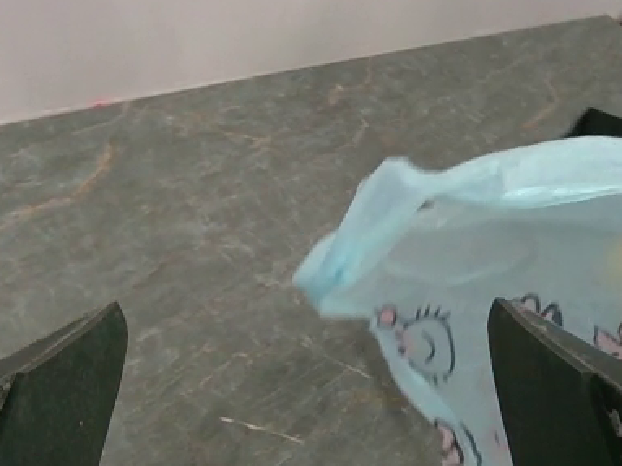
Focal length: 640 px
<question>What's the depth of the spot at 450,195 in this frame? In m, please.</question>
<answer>0.266 meters</answer>
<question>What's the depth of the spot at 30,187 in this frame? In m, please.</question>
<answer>0.603 meters</answer>
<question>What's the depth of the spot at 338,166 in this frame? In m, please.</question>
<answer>0.680 meters</answer>
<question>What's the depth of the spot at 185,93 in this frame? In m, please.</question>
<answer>0.709 meters</answer>
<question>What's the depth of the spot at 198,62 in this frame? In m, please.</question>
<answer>0.700 meters</answer>
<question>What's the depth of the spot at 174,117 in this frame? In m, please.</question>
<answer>0.684 meters</answer>
